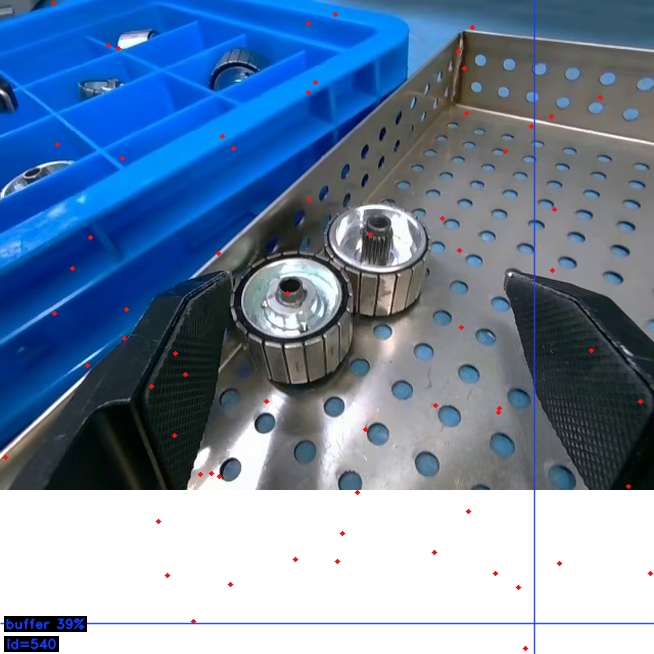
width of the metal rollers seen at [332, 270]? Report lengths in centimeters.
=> Around 3.0 centimeters.
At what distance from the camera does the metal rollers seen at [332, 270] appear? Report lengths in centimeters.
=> Around 11.9 centimeters.
